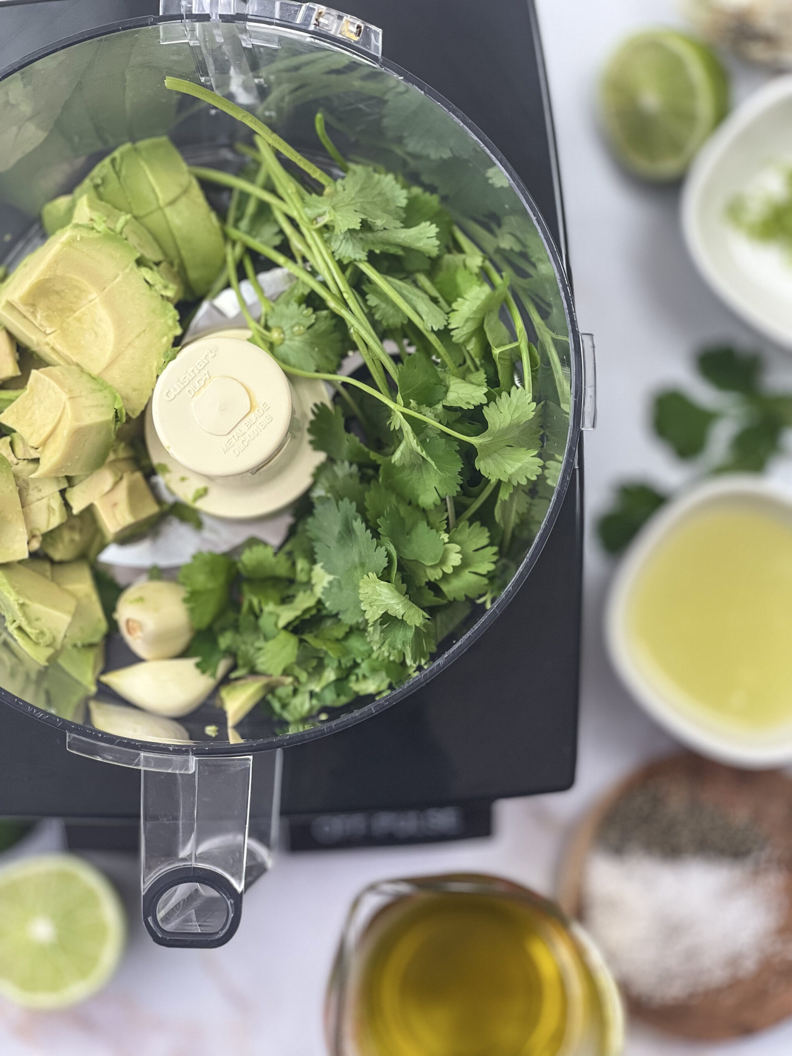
The range from the camera to the avocado cube @ (x=86, y=603) is 36.6 centimeters.
Measured across, the halved lime @ (x=662, y=102) comes to 4.5 centimeters.
The true width of the garlic clove @ (x=166, y=684) is 1.6 centimeters.
The real width of the cilantro stem @ (x=375, y=395) is roughly 0.2 centimeters.
As far as I can tell, the diced avocado @ (x=161, y=206) is 35.9 centimeters from the camera.
The overall length of the garlic clove @ (x=166, y=684) works out to 3.2 centimeters.
The nearer to the camera, of the halved lime @ (x=662, y=102) and the garlic clove @ (x=166, y=684), is the garlic clove.
